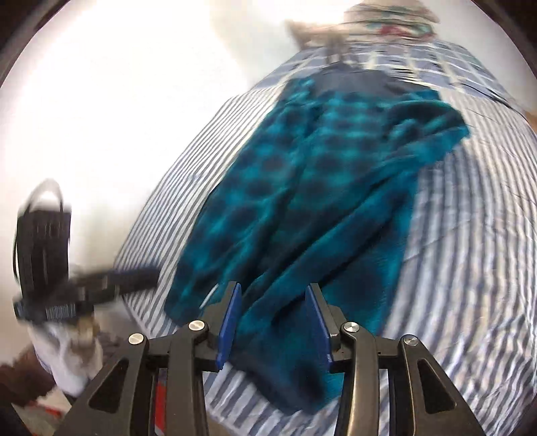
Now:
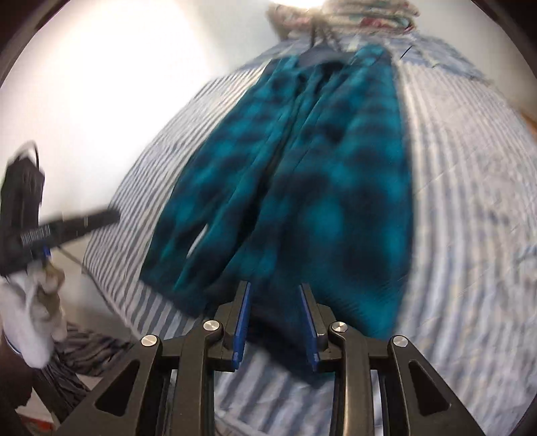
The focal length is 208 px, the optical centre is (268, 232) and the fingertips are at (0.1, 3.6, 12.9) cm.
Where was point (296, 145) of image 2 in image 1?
[303, 194]
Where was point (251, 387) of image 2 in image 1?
[245, 404]
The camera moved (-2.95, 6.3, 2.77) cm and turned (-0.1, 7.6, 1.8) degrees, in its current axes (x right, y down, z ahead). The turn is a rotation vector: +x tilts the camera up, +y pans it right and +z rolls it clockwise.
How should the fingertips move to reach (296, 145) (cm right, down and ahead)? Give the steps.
In image 1: (303, 194)
Lens distortion: too large to triangulate
Depth by eye ≈ 21.2 cm
Right of the camera ≈ 3.1 cm
Down from the camera ≈ -9.6 cm
Offset = (right, down, depth) - fingertips = (3.1, -9.6, 21.2) - (0.1, 3.6, 12.9) = (3.0, -13.2, 8.3) cm
Between the fingers? no
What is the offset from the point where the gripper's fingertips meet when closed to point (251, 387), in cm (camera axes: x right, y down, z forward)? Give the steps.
In image 1: (245, 404)
Lens distortion: too large to triangulate
Depth by eye ≈ 14.7 cm
Right of the camera ≈ -1.5 cm
Down from the camera ≈ 13.7 cm
Offset = (right, down, depth) - fingertips = (-1.5, 13.7, 14.7) - (0.1, 3.6, 12.9) = (-1.6, 10.1, 1.8) cm
Between the fingers? no
